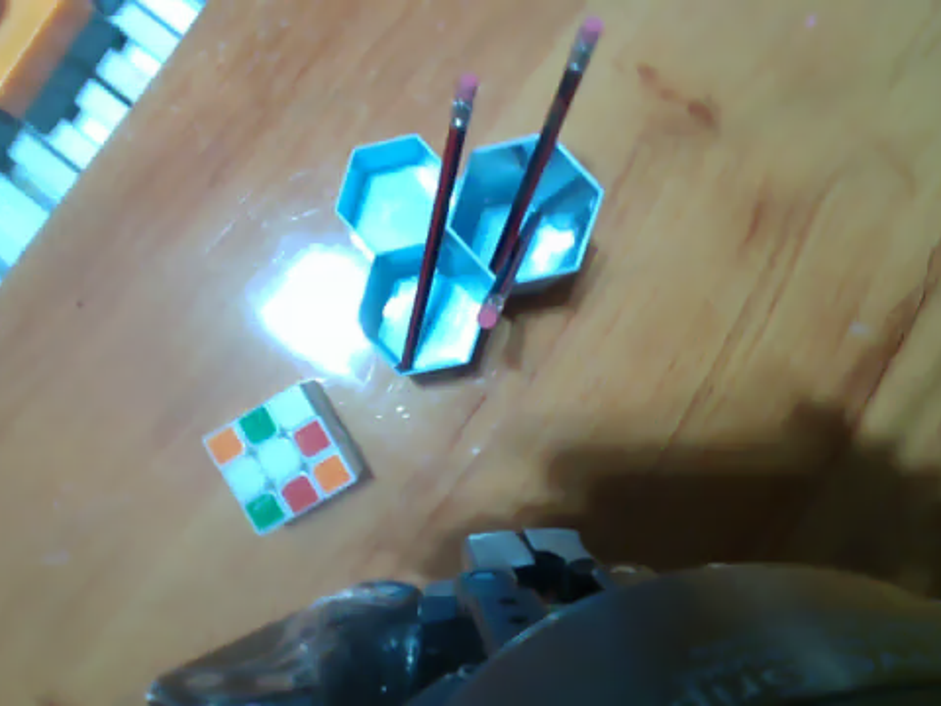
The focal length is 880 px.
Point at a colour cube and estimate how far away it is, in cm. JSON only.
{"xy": [283, 452], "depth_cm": 42.2}
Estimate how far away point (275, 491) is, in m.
0.420
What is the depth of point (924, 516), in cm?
47.7
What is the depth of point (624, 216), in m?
0.478
